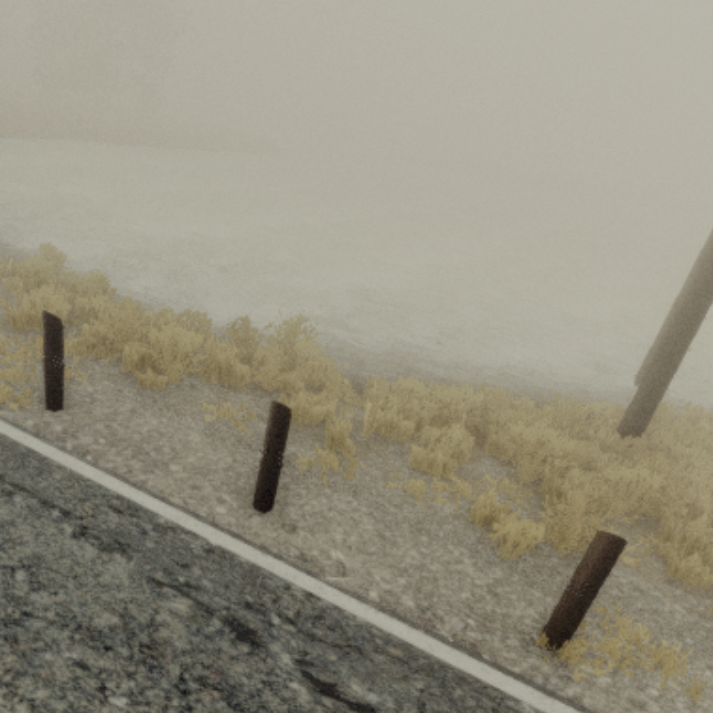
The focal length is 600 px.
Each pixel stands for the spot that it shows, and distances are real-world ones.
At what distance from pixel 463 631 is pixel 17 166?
77.3 feet

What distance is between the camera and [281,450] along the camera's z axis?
193 inches

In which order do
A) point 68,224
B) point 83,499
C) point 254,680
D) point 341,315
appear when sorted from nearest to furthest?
point 254,680, point 83,499, point 341,315, point 68,224

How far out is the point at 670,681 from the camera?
4.39 metres

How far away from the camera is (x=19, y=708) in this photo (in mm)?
2600

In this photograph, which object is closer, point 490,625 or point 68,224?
point 490,625

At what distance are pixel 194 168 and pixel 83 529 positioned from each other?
96.9 ft

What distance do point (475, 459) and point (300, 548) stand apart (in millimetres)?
2927

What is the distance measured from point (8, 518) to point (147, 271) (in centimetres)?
904

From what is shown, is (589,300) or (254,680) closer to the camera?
(254,680)

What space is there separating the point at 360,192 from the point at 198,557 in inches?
1264

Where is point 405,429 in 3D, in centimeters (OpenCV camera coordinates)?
(52, 86, 697)

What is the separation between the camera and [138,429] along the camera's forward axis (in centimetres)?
590

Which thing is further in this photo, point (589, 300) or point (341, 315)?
point (589, 300)

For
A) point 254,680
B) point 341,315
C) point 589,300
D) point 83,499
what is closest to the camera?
point 254,680

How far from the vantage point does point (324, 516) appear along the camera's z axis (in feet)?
17.3

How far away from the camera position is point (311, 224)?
22.2 metres

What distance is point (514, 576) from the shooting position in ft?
16.8

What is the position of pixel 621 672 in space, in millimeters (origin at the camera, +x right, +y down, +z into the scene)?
(1878, 2276, 4357)
